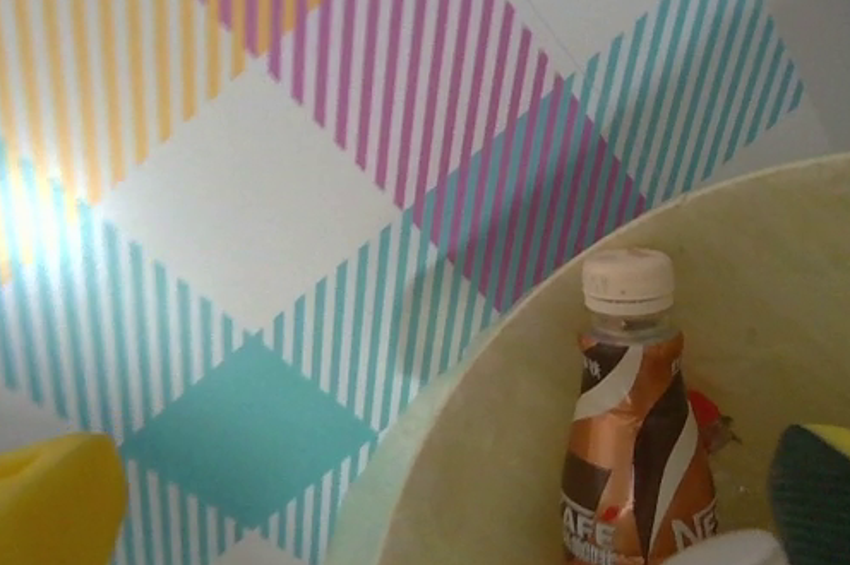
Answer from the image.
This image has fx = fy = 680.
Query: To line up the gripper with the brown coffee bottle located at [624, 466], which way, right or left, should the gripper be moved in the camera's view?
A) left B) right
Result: B
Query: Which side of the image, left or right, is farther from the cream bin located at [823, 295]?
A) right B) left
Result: B
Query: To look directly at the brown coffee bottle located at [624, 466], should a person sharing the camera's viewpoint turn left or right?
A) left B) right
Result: B
